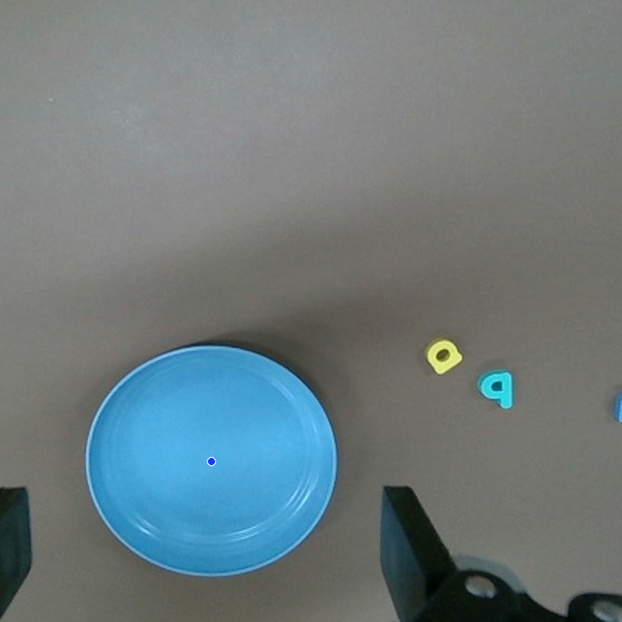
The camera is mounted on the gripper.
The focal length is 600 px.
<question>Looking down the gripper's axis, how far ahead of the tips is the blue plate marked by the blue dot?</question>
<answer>31.5 centimetres</answer>
